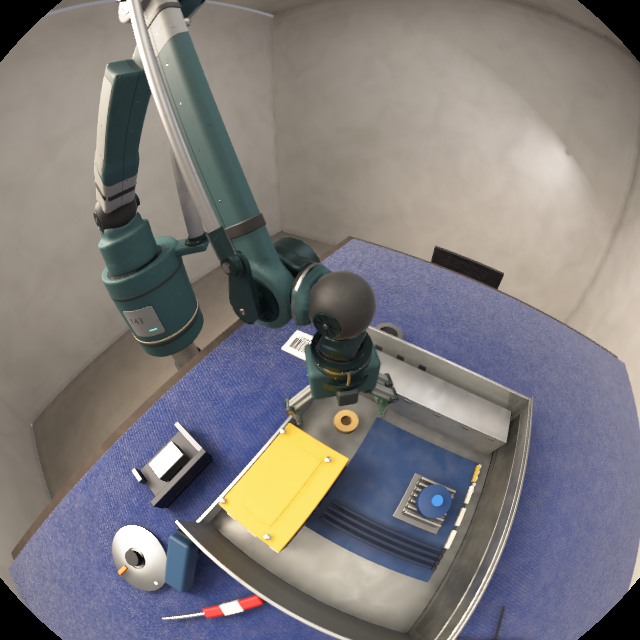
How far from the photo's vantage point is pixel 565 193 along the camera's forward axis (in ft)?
3.60

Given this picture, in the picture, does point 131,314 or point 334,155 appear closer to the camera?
point 131,314

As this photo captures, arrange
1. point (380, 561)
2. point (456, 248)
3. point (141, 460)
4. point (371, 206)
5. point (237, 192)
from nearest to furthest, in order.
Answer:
1. point (237, 192)
2. point (380, 561)
3. point (141, 460)
4. point (456, 248)
5. point (371, 206)

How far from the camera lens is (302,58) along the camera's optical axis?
4.956ft

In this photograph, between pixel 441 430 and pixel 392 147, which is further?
pixel 392 147

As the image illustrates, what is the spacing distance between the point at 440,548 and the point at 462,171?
235.5 cm

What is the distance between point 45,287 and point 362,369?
7.438 feet

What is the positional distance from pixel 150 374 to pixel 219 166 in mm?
1861

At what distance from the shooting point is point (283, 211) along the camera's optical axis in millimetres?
3000

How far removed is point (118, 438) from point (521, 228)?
2797 millimetres

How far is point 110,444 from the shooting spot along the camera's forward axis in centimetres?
47.0

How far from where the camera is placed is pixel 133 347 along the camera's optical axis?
1718mm

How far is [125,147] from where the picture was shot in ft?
1.02

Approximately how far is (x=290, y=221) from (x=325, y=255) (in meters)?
2.15

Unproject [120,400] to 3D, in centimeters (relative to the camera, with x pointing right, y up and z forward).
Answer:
(-147.5, -59.5, 134.5)

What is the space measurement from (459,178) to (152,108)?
264.6 cm

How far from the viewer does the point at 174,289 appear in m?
0.69

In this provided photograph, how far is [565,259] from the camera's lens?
1380 millimetres

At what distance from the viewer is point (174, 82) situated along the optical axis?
0.492ft

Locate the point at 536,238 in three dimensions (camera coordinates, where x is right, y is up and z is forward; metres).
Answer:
(1.888, 0.711, 1.491)

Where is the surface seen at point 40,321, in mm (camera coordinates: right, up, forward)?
(-2190, -12, 1036)

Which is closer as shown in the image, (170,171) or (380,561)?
(380,561)

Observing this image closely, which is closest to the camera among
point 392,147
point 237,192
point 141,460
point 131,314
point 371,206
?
point 237,192
